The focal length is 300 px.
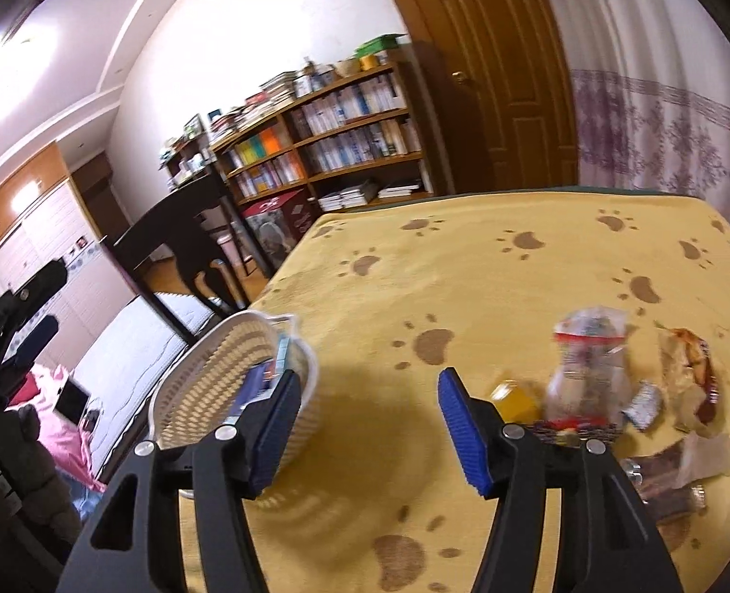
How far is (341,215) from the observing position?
0.56 meters

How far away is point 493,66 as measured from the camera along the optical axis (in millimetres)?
1076

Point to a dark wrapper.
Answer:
(669, 504)

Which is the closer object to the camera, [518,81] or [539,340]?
[539,340]

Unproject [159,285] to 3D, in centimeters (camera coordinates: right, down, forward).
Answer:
(-284.5, -16.0, 336.5)

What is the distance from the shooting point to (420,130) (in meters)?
1.36

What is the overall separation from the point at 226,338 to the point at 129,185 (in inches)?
205.50

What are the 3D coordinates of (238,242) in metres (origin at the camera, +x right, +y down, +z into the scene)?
(-1.063, -0.453, 2.293)

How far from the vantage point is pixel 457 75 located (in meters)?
1.20

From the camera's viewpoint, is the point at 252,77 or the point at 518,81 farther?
the point at 252,77

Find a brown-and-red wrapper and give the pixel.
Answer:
(694, 371)

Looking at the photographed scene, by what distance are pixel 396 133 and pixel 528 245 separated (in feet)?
4.47

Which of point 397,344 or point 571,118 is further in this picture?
point 571,118

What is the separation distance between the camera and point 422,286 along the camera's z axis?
0.34 m

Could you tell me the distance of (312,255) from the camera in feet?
1.52

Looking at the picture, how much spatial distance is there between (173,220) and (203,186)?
136mm

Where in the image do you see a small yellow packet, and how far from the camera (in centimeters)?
(514, 402), 17.6 centimeters

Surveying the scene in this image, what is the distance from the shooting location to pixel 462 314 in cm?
28.9

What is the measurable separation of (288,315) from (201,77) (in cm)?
278.0

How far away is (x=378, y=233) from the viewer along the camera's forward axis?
46.0 cm
